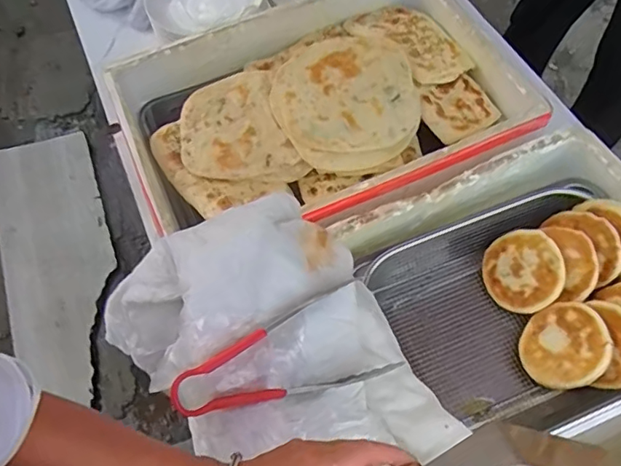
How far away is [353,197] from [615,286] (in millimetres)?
355

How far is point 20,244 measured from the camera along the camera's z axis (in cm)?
156.6

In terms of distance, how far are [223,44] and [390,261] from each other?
18.81 inches

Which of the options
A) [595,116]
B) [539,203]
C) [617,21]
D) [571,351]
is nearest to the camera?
[571,351]

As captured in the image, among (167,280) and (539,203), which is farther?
(539,203)

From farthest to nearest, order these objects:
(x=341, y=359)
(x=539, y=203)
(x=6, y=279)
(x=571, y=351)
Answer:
(x=6, y=279) > (x=539, y=203) > (x=571, y=351) > (x=341, y=359)

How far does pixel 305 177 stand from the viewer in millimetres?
834

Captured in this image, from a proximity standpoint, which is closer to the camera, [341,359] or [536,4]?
[341,359]

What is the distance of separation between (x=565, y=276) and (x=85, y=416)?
59.4 cm

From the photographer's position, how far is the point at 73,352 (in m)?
1.488

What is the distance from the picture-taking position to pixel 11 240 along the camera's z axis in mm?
1577

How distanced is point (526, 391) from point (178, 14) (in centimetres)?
92.0

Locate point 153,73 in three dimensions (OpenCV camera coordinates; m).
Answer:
(-0.264, -0.270, 0.927)

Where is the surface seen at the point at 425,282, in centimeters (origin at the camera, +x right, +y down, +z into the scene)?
(16.0, 6.8, 77.1)

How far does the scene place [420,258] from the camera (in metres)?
0.767

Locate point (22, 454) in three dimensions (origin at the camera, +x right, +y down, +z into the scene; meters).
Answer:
(-0.184, 0.141, 0.350)

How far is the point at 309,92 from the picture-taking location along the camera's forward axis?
0.849 metres

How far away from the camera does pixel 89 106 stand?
73.04 inches

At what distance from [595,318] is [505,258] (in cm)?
13.0

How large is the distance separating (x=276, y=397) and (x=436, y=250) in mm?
337

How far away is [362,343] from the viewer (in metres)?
0.628

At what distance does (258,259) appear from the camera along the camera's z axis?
1.913ft

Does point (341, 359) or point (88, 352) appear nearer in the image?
point (341, 359)
